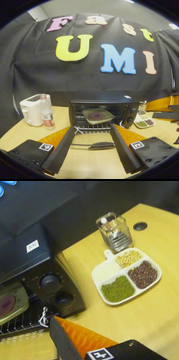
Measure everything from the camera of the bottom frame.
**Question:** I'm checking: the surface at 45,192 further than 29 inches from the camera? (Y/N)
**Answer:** N

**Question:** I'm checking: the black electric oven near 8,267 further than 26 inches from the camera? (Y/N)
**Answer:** N

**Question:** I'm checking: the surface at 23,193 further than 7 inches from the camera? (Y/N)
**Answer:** Y

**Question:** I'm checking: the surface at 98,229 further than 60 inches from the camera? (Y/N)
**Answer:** N

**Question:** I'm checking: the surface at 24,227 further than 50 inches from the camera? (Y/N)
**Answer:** N

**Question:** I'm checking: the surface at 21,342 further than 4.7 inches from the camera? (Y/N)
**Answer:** Y

